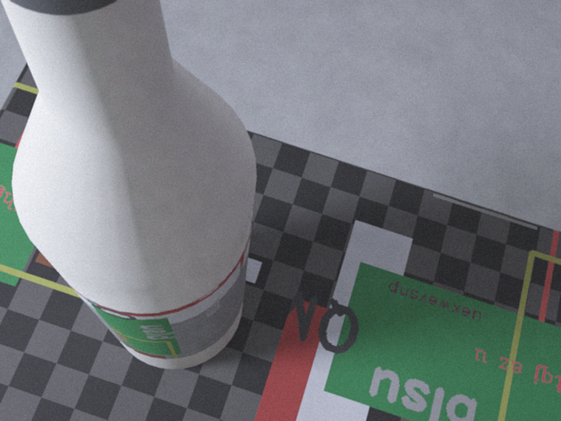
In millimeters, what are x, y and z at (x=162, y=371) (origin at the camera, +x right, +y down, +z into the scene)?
(-66, 90, 368)

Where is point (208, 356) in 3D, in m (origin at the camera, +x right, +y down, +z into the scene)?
(-0.040, 0.080, 0.363)

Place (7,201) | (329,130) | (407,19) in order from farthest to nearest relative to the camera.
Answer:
1. (407,19)
2. (329,130)
3. (7,201)

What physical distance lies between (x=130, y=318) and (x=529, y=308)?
259mm

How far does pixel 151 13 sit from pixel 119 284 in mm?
92

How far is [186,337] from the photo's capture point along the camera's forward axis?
0.285 metres

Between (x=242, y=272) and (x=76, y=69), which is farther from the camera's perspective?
(x=242, y=272)

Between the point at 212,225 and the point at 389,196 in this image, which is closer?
the point at 212,225

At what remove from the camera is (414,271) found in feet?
1.313

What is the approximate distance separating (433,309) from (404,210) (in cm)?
6.4

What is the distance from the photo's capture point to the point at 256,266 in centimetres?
39.3

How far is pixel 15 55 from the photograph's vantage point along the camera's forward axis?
3.746 feet

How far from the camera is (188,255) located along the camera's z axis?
193 millimetres

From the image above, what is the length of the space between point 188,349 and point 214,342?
0.83 inches

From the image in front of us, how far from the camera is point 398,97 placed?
1.172 metres

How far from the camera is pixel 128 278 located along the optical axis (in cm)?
19.2

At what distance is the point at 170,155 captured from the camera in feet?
0.546

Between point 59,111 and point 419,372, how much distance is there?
289mm

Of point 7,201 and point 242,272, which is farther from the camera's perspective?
point 7,201

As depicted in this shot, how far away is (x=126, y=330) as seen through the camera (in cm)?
26.9

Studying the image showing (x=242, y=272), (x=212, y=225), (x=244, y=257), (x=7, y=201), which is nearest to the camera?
(x=212, y=225)

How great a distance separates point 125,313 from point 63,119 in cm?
9.9

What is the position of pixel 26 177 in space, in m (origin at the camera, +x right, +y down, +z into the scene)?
(-0.071, -0.009, 0.185)
